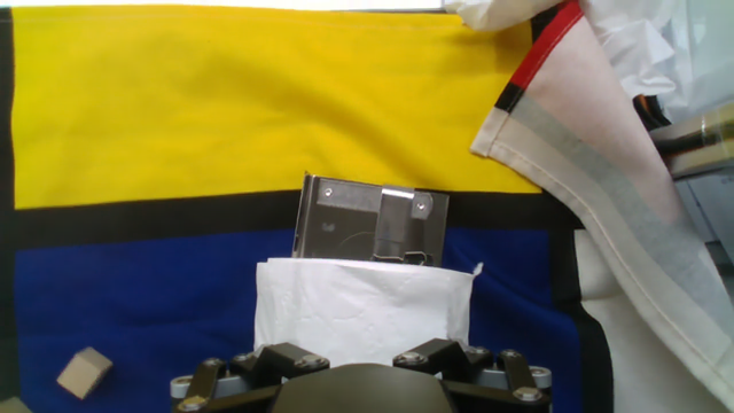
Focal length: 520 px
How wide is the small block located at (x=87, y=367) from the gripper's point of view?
From the image, the width of the small block located at (x=87, y=367) is estimated at 0.8 inches.
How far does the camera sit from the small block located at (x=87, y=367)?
Relative to the camera, the small block located at (x=87, y=367) sits at a depth of 12.4 inches.
